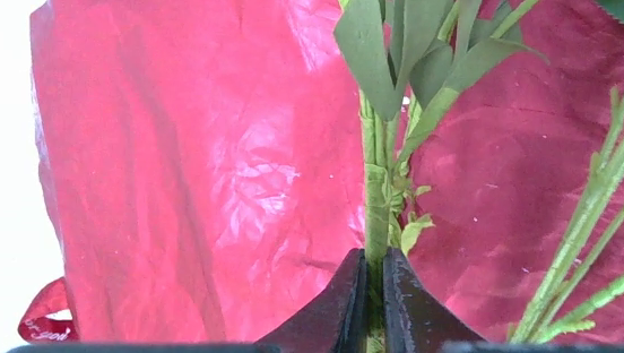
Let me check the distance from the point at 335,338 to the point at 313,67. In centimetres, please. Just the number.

19.7

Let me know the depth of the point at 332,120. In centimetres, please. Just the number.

25.1

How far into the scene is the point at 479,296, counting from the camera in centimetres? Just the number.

20.5

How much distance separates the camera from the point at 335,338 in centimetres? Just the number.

7.9

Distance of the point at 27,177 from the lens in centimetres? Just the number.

42.7

